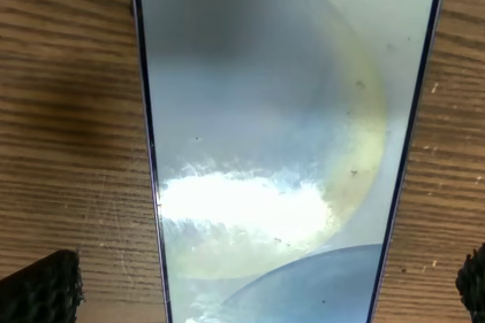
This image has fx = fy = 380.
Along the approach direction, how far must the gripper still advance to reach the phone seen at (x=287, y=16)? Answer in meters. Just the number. 0.029
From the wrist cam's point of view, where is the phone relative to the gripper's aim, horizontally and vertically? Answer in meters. right 0.007 and up 0.058
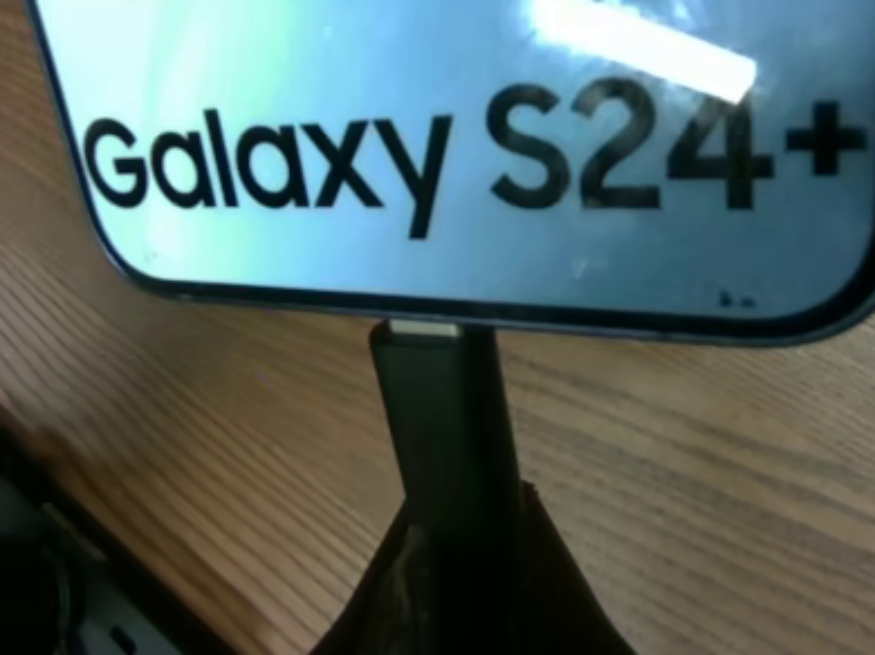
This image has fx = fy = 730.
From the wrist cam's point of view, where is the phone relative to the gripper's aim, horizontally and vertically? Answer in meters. left 0.001 and up 0.060
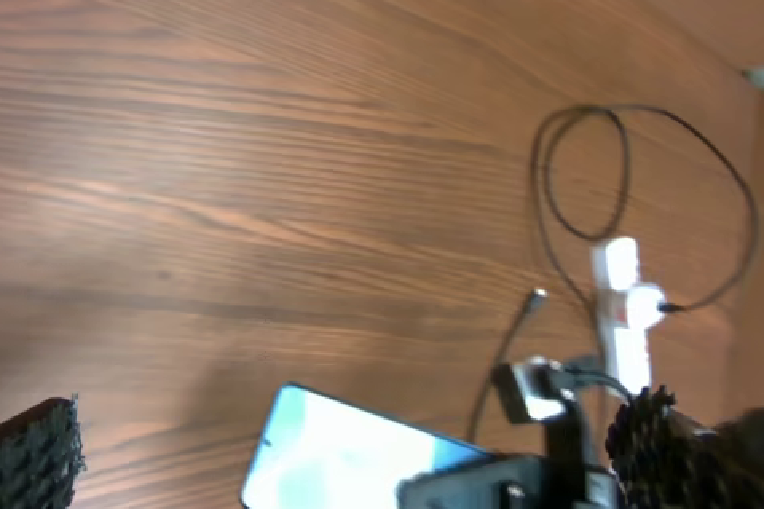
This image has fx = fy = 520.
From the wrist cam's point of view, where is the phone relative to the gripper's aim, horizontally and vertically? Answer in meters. right 0.003 and down 0.173
